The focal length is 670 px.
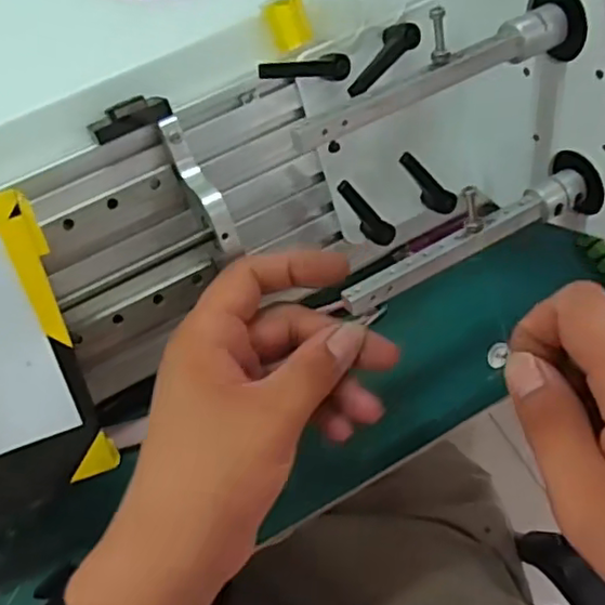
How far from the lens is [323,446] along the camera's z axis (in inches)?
16.81

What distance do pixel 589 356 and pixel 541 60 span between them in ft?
0.53

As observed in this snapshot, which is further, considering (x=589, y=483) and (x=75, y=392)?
(x=75, y=392)

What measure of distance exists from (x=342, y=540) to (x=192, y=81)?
1.203 ft

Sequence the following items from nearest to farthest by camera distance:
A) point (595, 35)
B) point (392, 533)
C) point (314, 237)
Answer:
point (595, 35), point (314, 237), point (392, 533)

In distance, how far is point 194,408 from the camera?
294 mm

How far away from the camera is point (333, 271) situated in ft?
1.11

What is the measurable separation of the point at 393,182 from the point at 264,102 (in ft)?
0.32

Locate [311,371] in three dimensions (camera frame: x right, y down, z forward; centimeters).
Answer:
(0.4, 3.2, 30.9)

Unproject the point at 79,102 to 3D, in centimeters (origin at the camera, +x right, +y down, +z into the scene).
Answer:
(-11.9, -10.7, 35.1)

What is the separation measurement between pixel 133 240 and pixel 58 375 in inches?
3.31

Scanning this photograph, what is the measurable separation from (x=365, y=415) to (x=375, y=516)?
0.855 feet

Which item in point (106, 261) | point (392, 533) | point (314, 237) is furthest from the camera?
point (392, 533)

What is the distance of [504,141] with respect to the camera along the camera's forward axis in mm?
420

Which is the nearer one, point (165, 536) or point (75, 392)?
point (165, 536)

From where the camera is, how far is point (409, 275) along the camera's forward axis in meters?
0.33

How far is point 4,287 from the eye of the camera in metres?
0.31

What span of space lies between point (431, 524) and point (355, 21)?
398mm

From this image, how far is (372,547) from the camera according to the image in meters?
0.55

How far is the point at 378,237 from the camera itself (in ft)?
1.32

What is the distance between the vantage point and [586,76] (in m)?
0.32

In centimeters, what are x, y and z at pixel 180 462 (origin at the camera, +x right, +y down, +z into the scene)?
(-5.3, 6.9, 28.6)
